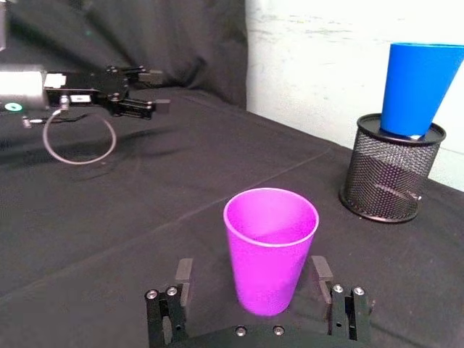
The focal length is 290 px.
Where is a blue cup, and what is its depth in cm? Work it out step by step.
Position in the image: (423, 69)
Edge pixels: (415, 136), (428, 44)
Size in the image = sqrt((428 - 415)^2 + (136 - 44)^2) = 93 px
True size: about 8.4 cm
Depth = focal length * true size / size in the image = 290 * 8.4 / 93 = 26.2 cm
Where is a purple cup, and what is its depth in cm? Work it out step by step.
Position in the image: (271, 222)
Edge pixels: (241, 303), (280, 189)
Size in the image = sqrt((280 - 241)^2 + (303 - 189)^2) = 120 px
True size: about 9.3 cm
Depth = focal length * true size / size in the image = 290 * 9.3 / 120 = 22.5 cm
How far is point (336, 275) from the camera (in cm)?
24.9
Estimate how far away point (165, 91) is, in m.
0.817
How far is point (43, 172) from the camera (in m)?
0.403
